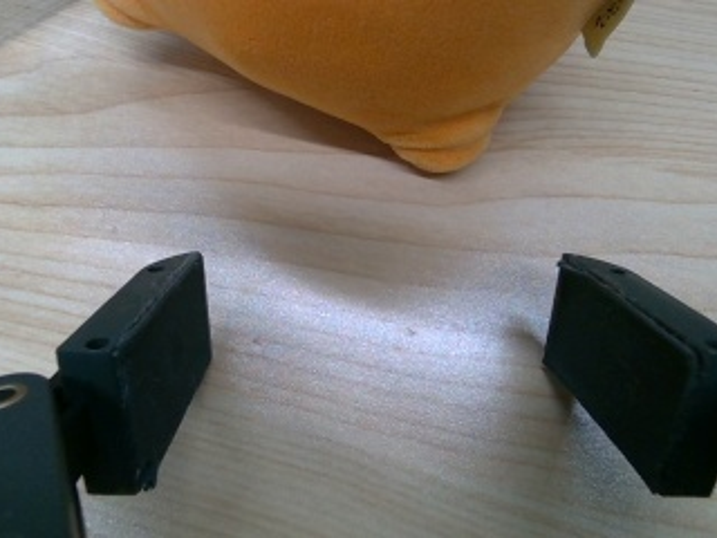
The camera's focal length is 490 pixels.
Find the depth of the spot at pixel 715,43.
15.7cm
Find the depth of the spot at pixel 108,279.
11.0cm
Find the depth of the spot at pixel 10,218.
11.6cm
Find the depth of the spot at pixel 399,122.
10.7cm
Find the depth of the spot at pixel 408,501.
9.2cm
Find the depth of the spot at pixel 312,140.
13.2cm
